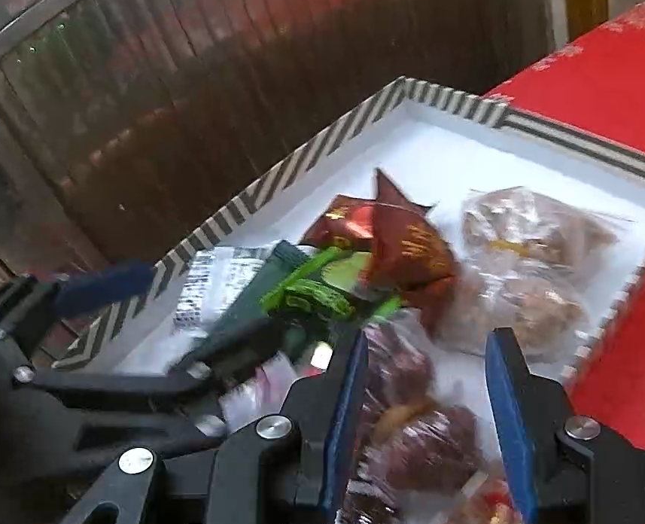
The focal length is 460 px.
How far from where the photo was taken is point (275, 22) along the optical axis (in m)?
0.44

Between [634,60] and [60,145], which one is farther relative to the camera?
[60,145]

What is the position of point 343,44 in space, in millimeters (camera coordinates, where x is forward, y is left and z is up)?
(495, -16, 250)

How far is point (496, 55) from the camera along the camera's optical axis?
61.1 centimetres

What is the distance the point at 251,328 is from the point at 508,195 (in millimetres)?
129

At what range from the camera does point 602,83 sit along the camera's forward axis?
0.30 m

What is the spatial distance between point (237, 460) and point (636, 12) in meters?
0.54

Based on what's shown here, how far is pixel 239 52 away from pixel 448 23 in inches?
11.39

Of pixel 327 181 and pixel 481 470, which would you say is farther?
pixel 327 181

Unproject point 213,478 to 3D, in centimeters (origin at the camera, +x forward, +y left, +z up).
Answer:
(6.9, 1.9, -3.5)

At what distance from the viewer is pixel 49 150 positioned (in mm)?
400

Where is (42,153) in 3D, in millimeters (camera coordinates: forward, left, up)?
(398, 289, 99)

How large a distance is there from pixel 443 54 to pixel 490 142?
0.35 meters

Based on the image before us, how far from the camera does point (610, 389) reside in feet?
0.55

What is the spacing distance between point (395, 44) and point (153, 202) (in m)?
0.34

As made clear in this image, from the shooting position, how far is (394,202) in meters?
0.20

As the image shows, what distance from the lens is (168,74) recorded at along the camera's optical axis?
424 millimetres

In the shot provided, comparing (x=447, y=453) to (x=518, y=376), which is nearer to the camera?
(x=518, y=376)

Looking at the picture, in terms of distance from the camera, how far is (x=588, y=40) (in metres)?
0.35

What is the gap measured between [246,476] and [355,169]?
28.2 centimetres

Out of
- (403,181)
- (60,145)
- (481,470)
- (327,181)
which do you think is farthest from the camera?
(60,145)

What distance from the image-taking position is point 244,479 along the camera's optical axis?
0.224 feet

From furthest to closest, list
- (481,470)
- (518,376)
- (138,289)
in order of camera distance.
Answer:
1. (138,289)
2. (481,470)
3. (518,376)
